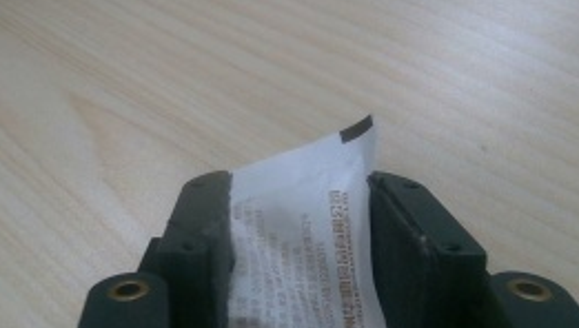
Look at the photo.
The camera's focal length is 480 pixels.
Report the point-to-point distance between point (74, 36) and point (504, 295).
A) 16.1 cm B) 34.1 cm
A
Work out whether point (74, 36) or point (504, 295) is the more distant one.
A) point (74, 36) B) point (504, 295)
A
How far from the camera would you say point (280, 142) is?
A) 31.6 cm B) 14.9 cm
B
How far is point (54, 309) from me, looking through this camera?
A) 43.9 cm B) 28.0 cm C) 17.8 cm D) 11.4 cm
D
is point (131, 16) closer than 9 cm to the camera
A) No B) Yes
A
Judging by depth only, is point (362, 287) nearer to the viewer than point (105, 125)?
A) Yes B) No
A
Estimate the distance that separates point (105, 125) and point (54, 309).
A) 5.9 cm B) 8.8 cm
A
